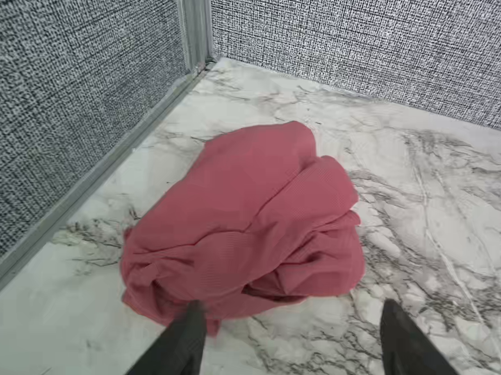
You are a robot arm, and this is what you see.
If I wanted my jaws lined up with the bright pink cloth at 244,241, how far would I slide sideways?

It comes to 3.4 cm left.

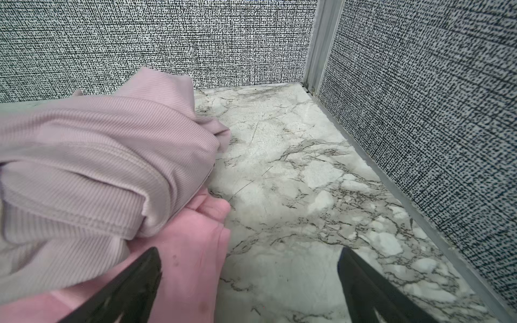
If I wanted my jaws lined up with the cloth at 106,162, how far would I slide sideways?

It comes to 9.1 cm left.

